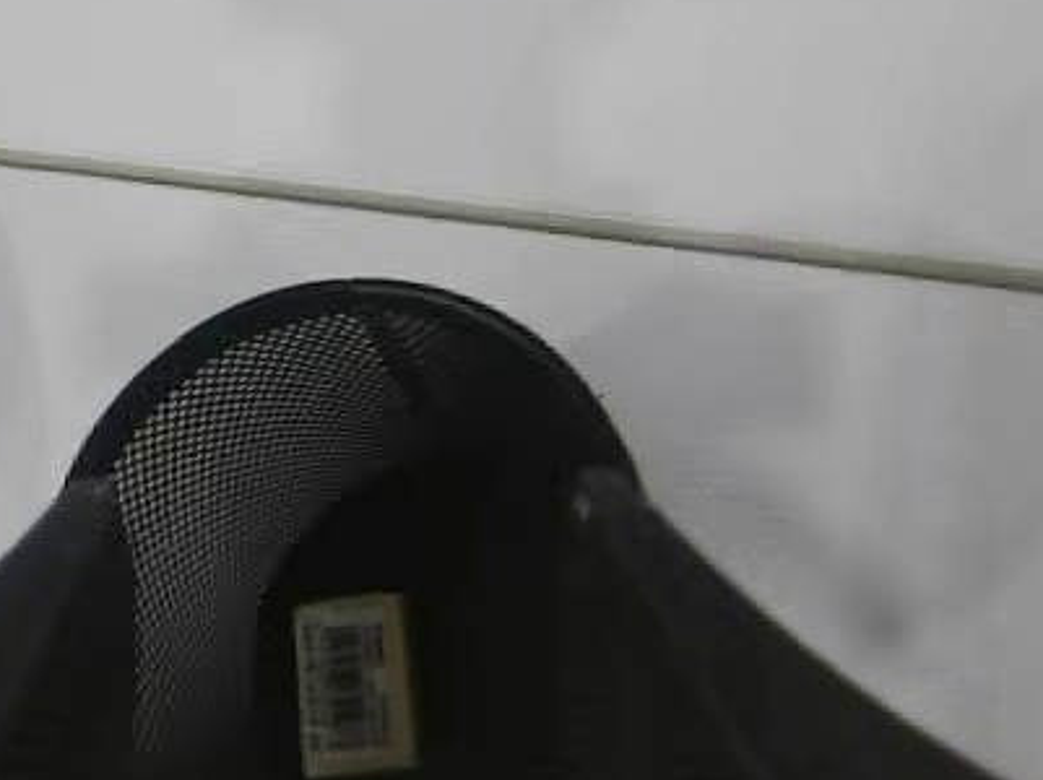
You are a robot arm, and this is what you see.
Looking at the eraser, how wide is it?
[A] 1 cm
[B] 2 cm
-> B
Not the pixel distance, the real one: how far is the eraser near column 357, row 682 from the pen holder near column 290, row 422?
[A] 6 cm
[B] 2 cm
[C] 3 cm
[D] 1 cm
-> A
